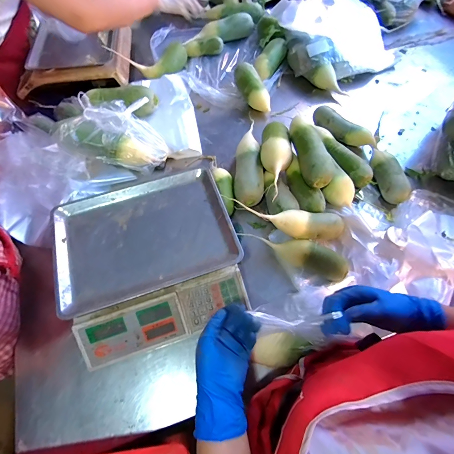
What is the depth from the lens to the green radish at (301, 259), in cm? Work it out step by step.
Edge pixels: (238, 233), (347, 274)
True span across the view ≈ 24.9 cm
Span in pixels = √((347 − 238)² + (274 − 233)²) = 116 px
Focal length ≈ 290 px
Distance from the camera = focal length × true span / span in pixels = 290 × 24.9 / 116 = 62.2 cm
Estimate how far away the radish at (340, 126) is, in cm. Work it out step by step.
Edge pixels: (314, 110), (375, 146)
True span across the view ≈ 19.5 cm
Span in pixels = √((375 − 314)² + (146 − 110)²) = 71 px
Distance from the camera = focal length × true span / span in pixels = 290 × 19.5 / 71 = 79.6 cm
